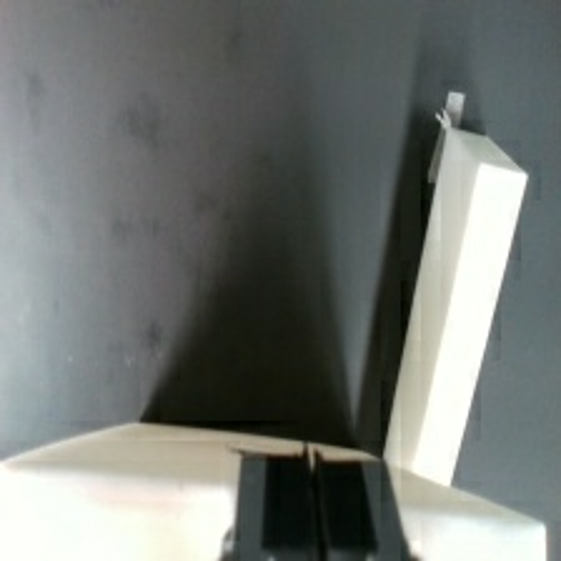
Q: How far away does point [138, 264] sit from the point where this was shot?
a. 8.0 centimetres
b. 28.0 centimetres
c. 12.2 centimetres
d. 18.4 centimetres
A: d. 18.4 centimetres
Q: For my depth test, please say which of point [13, 76] and point [141, 289] is the farther object.
a. point [13, 76]
b. point [141, 289]
A: b. point [141, 289]
Q: Now find how far point [354, 166] is from point [13, 76].
a. 42.8 centimetres
b. 24.8 centimetres
c. 14.4 centimetres
A: c. 14.4 centimetres
Q: distance from camera to point [96, 261]?
a. 29.3 centimetres
b. 18.3 centimetres
c. 11.4 centimetres
A: b. 18.3 centimetres
Q: How far back from the lens is point [166, 146]?
a. 28.4 centimetres
b. 17.2 centimetres
A: b. 17.2 centimetres
Q: is the camera less than 28 centimetres away from point [429, 396]
a. No
b. Yes
A: b. Yes
Q: Measure the straight-line distance from point [138, 264] to point [141, 289]. I need it in centimeters.
A: 0.7 centimetres
Q: Compute the norm of the vector from point [429, 396] to point [96, 261].
a. 23.8 centimetres
b. 36.3 centimetres
c. 15.6 centimetres
A: c. 15.6 centimetres
